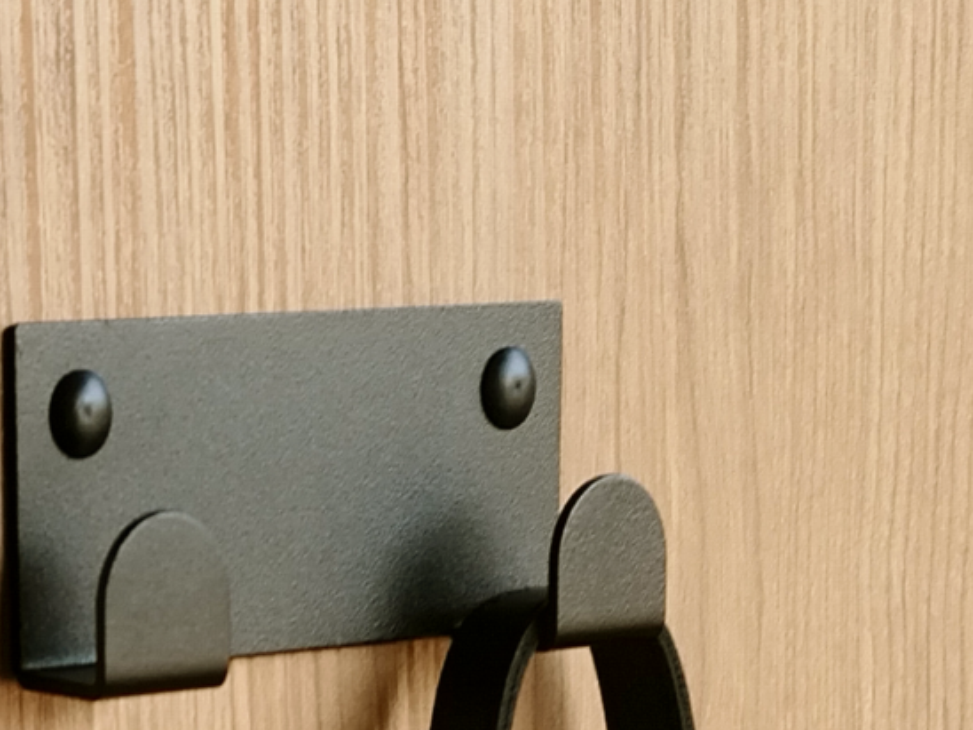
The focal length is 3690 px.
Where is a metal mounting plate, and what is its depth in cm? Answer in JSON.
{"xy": [281, 471], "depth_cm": 59.9}
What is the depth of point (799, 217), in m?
0.656
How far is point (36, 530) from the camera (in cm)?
57.1
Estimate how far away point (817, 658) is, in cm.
67.1
